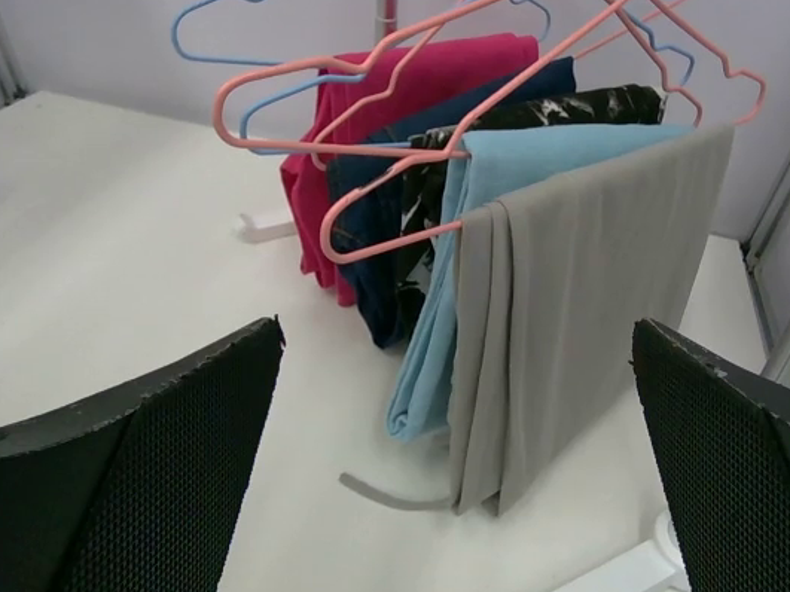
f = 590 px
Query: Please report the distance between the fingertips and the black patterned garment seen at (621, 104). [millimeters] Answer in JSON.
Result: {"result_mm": 370}
